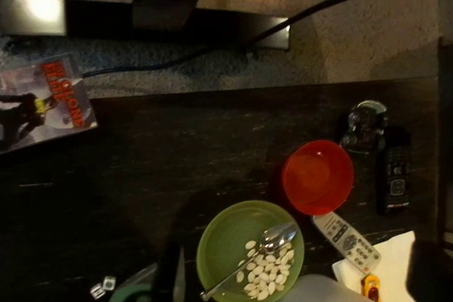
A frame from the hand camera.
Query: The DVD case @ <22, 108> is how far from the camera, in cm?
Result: It's roughly 60.0 cm from the lens.
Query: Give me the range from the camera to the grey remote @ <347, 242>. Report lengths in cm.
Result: Around 71.7 cm.
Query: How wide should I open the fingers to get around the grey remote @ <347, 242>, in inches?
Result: 1.9 in, roughly.
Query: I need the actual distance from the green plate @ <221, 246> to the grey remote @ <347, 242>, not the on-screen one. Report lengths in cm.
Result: Roughly 21.9 cm.
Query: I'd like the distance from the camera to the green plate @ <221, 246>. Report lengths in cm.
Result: Around 68.1 cm.
